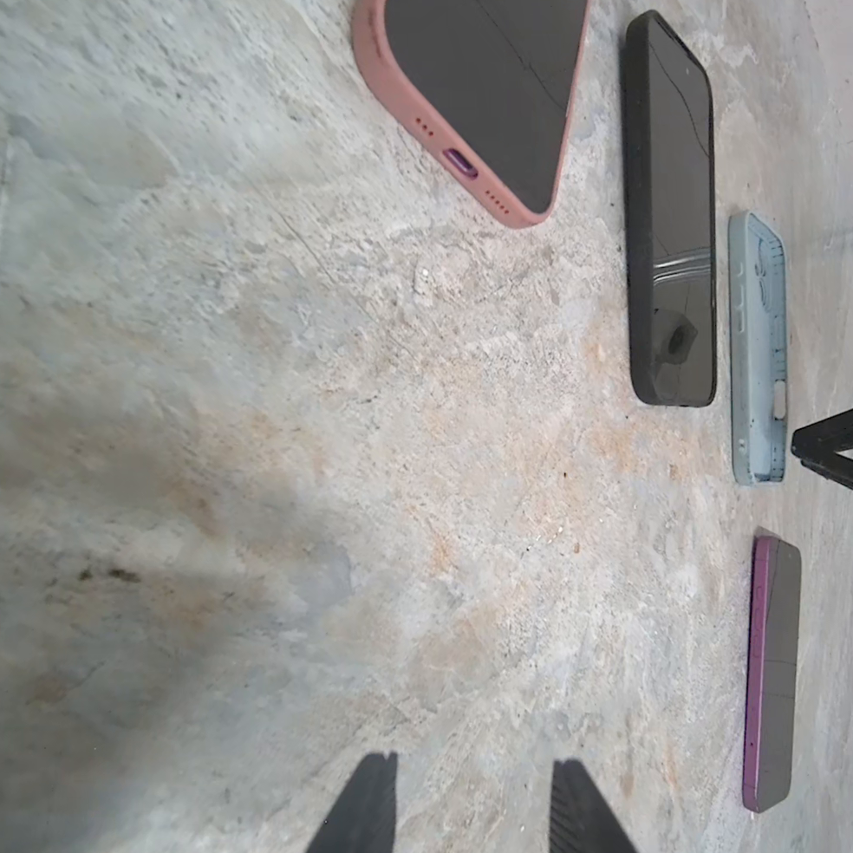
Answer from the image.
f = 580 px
When adding a border on one side to centre the black phone, which side gets the border, left or right? right
Judged from the camera's view, is the sentence 'the black phone is not on the gripper's left' true or false? true
